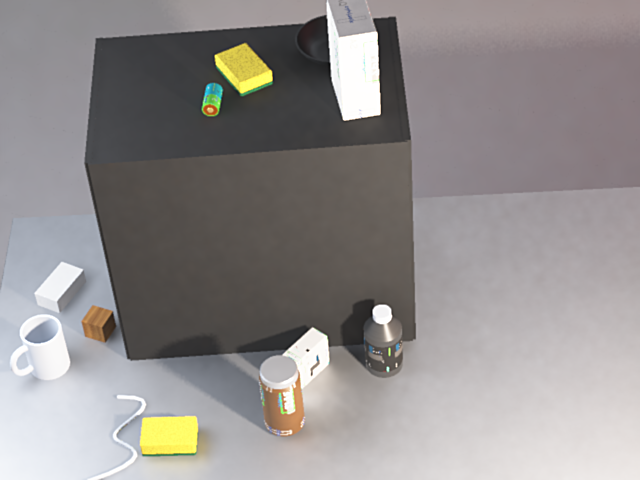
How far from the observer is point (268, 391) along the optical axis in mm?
2563

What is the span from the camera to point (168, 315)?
2.703 m

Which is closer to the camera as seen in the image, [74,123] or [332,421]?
[332,421]

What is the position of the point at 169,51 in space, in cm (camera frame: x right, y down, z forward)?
(-24.7, -30.9, 264.0)

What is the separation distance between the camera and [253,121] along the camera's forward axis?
2504mm

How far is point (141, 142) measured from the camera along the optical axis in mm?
2485

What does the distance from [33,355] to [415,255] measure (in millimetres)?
707

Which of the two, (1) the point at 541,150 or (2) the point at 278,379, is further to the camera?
(1) the point at 541,150

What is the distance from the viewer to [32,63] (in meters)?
4.350

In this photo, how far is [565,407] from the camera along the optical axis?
265.3cm

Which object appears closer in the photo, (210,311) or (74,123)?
(210,311)

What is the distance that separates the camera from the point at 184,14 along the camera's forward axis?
446.5 centimetres

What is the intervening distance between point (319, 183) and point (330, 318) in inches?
12.35

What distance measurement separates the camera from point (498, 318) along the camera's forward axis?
2800 mm

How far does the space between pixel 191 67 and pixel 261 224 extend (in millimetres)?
284

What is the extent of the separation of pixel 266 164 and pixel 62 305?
1.956 ft

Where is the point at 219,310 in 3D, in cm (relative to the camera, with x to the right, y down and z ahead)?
(-16.9, 11.8, 270.0)
